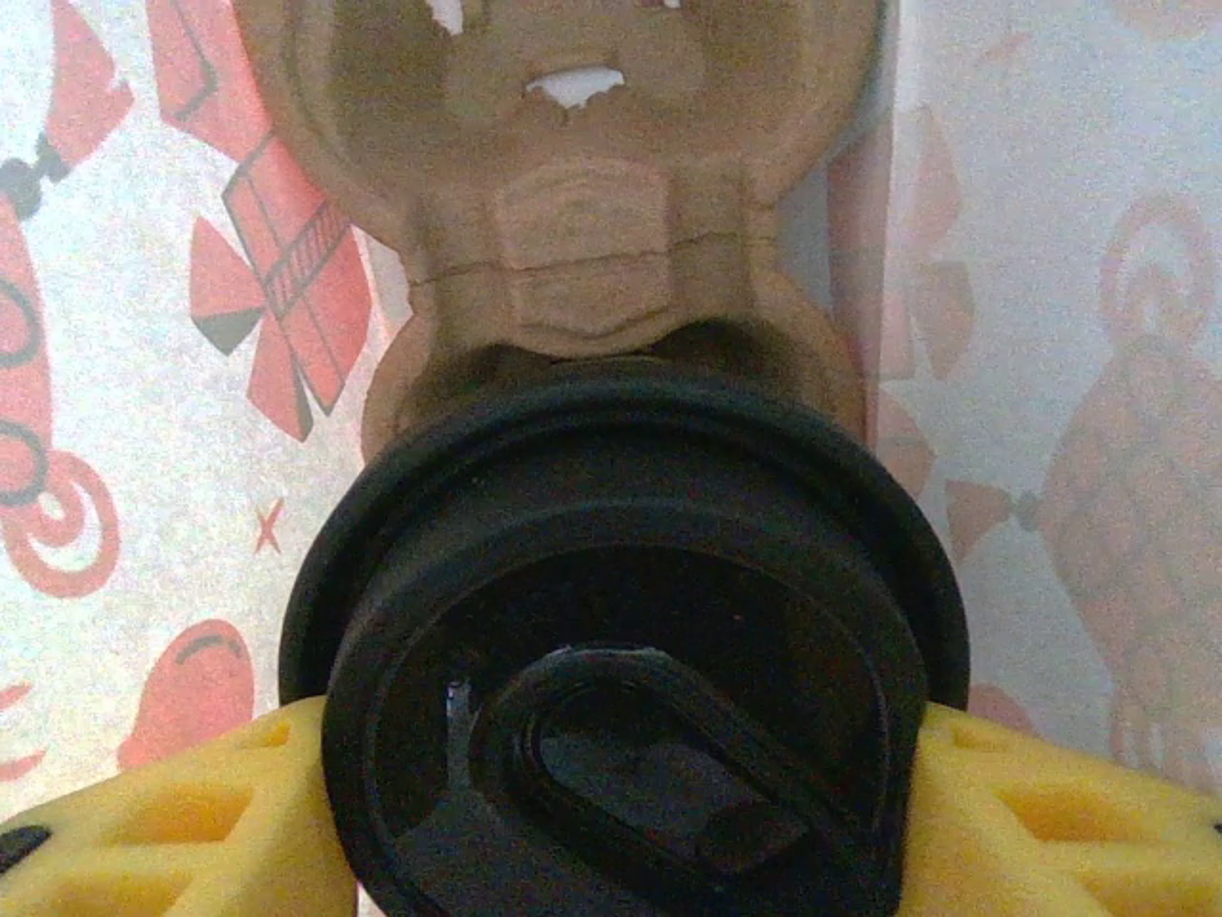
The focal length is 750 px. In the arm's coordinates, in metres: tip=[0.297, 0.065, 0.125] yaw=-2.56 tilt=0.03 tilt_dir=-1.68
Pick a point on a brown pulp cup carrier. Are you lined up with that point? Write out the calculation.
Brown pulp cup carrier: pixel (405, 125)
Where the gripper would land: (624, 743)
Offset right in the picture ≈ -0.039 m
Offset up in the picture ≈ 0.070 m
Picture right, in the arm's axes = (cos(yaw), sin(yaw)) = (cos(-2.56), sin(-2.56)) = (-0.836, -0.549)
Picture up, in the arm's axes = (-sin(yaw), cos(yaw)) = (0.549, -0.836)
Move = offset right * picture right + offset up * picture up = -0.039 * (-0.836, -0.549) + 0.070 * (0.549, -0.836) = (0.071, -0.037) m
Target = tip + move = (0.297, 0.065) + (0.071, -0.037) = (0.368, 0.028) m
Length of the move = sqrt(0.071^2 + (-0.037)^2) = 0.080 m
Lined up (within 0.02 m)? 0.080 >= 0.02, so no
